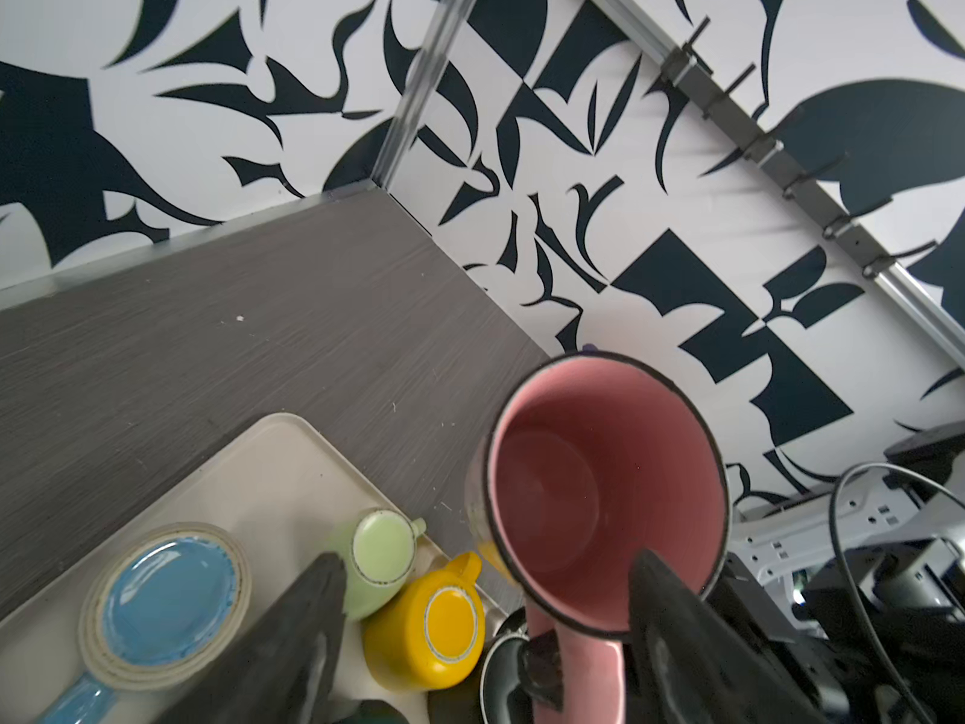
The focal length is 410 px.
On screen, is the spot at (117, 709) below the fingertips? Yes
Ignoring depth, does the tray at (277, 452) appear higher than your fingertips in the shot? Yes
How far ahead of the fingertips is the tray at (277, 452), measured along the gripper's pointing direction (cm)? About 27.6 cm
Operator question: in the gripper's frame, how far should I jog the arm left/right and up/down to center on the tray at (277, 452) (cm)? Left by 21.6 cm, down by 19.9 cm
